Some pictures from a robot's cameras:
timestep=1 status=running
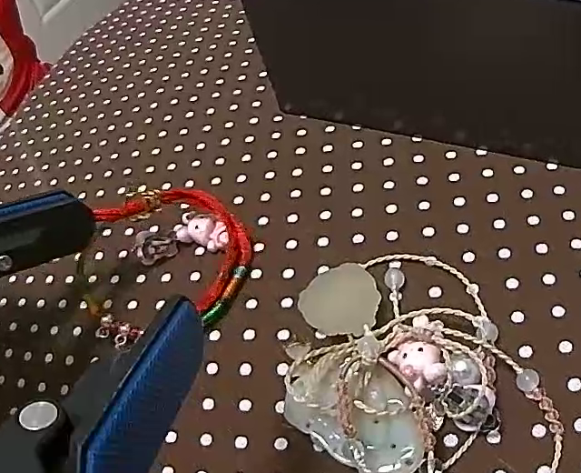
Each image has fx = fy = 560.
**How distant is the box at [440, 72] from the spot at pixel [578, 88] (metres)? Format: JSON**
{"result_m": 0.047}

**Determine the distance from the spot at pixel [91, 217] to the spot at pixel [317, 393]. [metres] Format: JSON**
{"result_m": 0.095}

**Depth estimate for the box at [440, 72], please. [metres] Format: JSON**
{"result_m": 0.178}

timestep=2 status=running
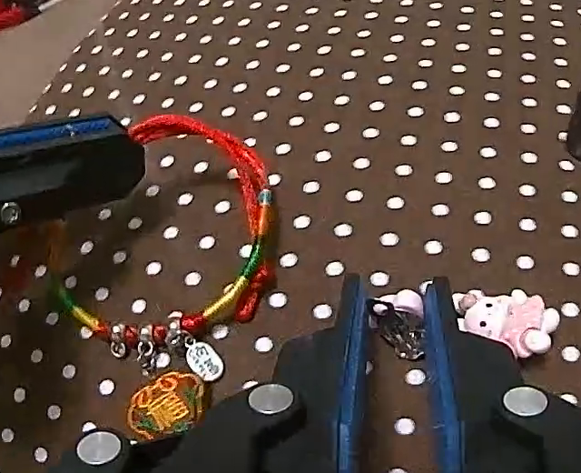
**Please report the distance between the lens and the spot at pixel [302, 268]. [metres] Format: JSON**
{"result_m": 0.141}

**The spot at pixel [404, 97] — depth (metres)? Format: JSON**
{"result_m": 0.168}

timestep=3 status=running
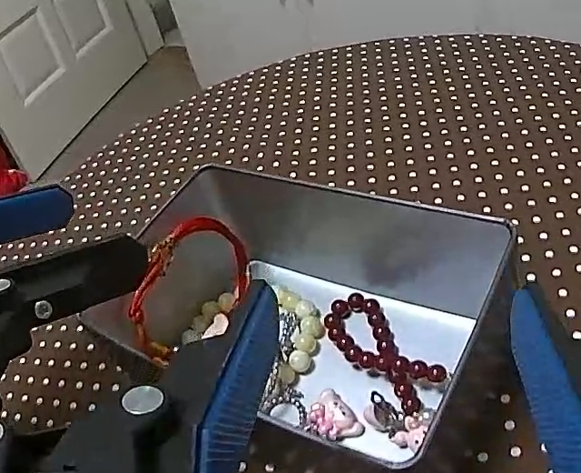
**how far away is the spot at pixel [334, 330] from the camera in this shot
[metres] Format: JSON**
{"result_m": 0.242}

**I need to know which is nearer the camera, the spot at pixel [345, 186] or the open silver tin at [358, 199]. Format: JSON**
{"result": "open silver tin at [358, 199]"}

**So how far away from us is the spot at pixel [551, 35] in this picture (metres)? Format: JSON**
{"result_m": 0.816}

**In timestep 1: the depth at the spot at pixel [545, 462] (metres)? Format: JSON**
{"result_m": 0.126}

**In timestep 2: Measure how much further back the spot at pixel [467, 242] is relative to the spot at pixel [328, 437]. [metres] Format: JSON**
{"result_m": 0.058}

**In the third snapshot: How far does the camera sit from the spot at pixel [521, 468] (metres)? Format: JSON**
{"result_m": 0.180}

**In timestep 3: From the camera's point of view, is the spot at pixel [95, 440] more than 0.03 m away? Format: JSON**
{"result": true}

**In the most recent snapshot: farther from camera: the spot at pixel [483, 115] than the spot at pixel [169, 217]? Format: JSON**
{"result": true}

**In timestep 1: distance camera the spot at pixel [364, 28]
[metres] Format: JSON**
{"result_m": 0.180}

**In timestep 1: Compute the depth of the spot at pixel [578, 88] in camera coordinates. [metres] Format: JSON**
{"result_m": 0.152}

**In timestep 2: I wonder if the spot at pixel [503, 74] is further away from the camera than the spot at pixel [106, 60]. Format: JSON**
{"result": false}

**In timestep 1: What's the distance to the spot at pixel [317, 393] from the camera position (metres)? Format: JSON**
{"result_m": 0.148}

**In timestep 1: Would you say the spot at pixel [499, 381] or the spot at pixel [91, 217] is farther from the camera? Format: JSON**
{"result": "spot at pixel [91, 217]"}

